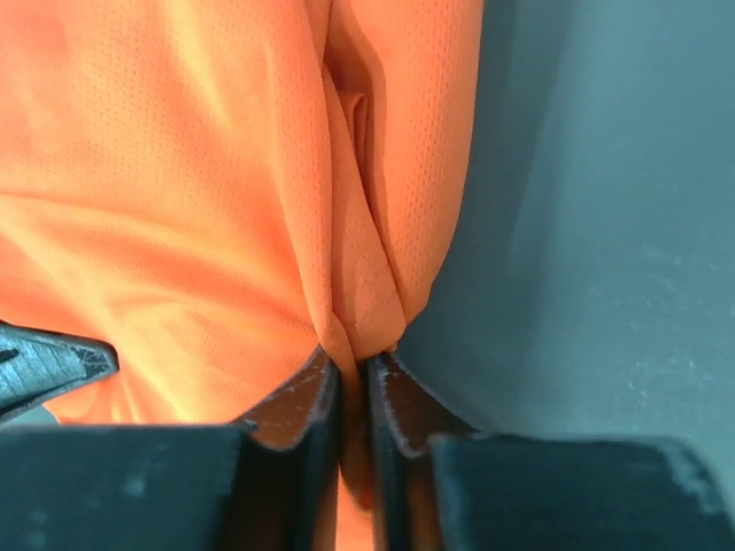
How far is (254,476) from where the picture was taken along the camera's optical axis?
34 mm

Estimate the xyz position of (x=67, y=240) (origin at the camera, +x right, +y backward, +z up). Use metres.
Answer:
(-0.104, -0.154, 0.013)

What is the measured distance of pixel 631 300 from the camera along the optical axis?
117 millimetres

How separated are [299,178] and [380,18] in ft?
0.13

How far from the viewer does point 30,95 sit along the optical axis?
141mm

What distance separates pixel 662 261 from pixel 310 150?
9.1cm

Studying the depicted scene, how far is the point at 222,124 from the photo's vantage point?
0.13m

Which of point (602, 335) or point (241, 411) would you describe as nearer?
point (602, 335)

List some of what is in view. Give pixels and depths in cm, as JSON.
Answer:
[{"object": "orange cloth", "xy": [230, 171], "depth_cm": 13.0}]

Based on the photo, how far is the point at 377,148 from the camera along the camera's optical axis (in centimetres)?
11.1

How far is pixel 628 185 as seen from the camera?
0.11 meters

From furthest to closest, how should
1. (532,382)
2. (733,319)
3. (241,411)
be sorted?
(241,411)
(532,382)
(733,319)

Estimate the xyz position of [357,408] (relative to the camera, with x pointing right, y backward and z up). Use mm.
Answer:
(-3, -121, -35)

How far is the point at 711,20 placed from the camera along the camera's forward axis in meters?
0.10

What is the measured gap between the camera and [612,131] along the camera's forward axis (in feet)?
0.35

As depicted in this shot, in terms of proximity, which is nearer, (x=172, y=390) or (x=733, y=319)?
(x=733, y=319)

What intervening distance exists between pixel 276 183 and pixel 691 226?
0.349 feet

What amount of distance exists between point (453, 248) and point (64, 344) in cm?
15.6
